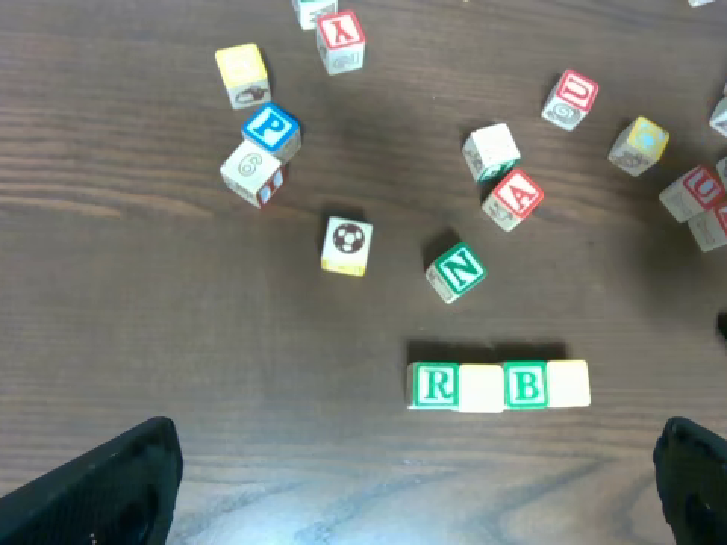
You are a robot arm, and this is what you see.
To reach the cube at x=344, y=256, which way would the pale block at x=482, y=377 need to slide across the image, right or left? -> left
To place the pale block at x=482, y=377 at the cube at x=344, y=256, would a person move it down or up in the picture? -> up
